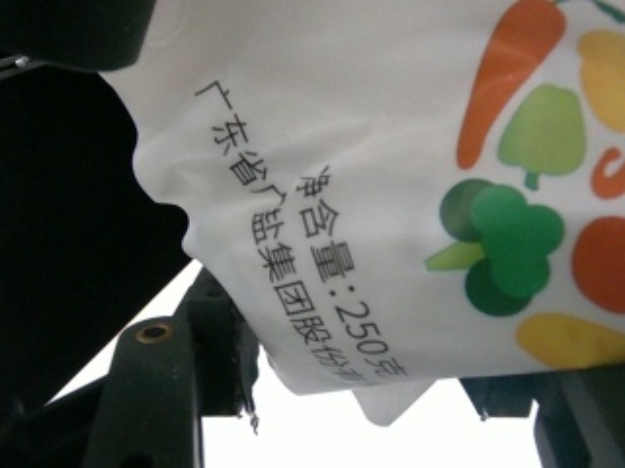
real distance the spot at (555, 437) to the white salt bag near (385, 147): 5.2 centimetres
estimated depth of the spot at (313, 320): 7.1 centimetres
measured depth of the spot at (584, 215): 5.4 centimetres
